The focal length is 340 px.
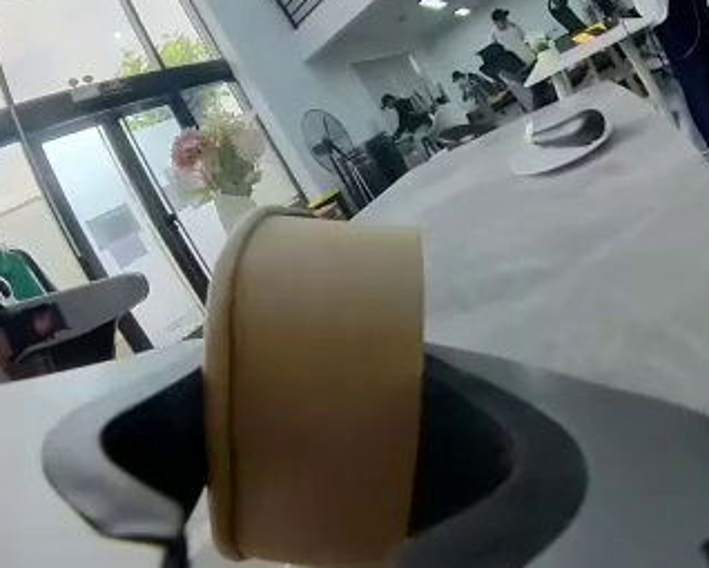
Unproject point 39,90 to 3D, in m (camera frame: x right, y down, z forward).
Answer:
(-2.756, -1.490, 1.819)

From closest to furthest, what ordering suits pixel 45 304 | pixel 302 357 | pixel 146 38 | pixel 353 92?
pixel 302 357, pixel 45 304, pixel 146 38, pixel 353 92

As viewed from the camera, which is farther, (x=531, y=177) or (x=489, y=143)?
(x=489, y=143)

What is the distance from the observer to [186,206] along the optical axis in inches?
113.00

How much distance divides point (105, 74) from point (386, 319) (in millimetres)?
3739

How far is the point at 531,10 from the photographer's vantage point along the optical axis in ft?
14.743

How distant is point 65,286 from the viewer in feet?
6.956

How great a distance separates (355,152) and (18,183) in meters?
3.206

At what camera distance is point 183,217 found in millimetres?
2856

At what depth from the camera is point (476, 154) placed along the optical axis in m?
0.712

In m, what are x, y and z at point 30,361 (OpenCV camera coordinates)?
(-0.210, 0.069, 0.174)

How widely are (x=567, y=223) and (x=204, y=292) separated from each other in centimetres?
312.1

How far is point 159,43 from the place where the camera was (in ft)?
8.645

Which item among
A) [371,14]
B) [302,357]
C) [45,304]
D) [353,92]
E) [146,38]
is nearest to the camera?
[302,357]

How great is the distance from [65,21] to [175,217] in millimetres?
2392

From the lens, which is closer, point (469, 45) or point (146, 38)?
point (146, 38)

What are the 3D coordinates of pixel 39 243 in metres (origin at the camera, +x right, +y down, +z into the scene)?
(-2.416, -0.138, 1.969)

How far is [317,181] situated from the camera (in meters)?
3.629

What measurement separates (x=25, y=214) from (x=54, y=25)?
197.3 cm

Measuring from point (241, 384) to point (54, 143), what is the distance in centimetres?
331.4

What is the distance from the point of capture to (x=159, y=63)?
261.2cm

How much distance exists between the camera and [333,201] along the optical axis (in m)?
3.353

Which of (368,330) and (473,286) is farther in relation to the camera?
(473,286)
